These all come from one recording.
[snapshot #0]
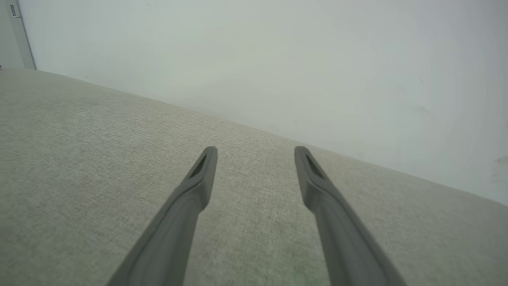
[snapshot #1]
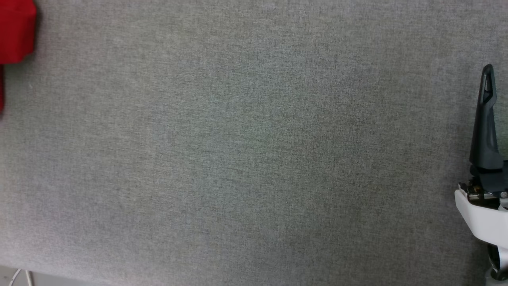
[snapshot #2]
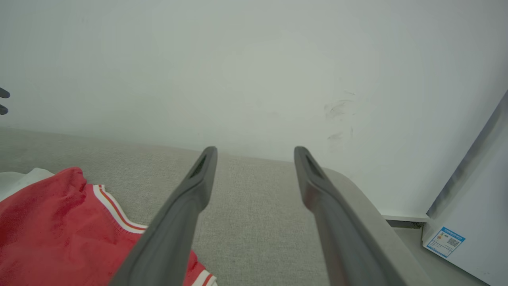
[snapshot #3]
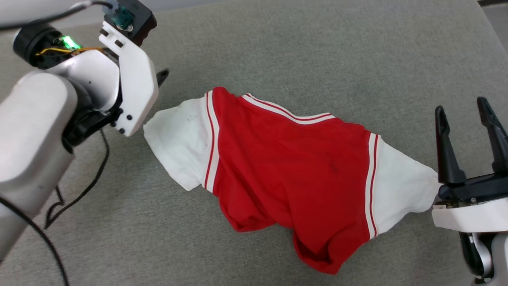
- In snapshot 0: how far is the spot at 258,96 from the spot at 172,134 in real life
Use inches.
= 11.1
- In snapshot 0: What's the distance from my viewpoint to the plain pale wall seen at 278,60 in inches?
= 16.6
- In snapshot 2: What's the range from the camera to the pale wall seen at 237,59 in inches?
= 20.9
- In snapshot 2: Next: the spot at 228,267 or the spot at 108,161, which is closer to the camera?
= spot at 228,267
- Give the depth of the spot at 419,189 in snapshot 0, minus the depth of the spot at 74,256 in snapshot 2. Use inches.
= 1.9
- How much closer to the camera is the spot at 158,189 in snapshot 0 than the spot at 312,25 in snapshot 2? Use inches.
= 13.8
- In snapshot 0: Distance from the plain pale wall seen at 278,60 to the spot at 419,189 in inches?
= 13.3
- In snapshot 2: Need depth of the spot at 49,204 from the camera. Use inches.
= 8.6
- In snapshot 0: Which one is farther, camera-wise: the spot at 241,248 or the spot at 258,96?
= spot at 258,96
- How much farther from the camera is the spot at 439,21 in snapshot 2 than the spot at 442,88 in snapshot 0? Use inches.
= 5.6
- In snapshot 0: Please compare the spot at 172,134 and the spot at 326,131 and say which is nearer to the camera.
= spot at 172,134
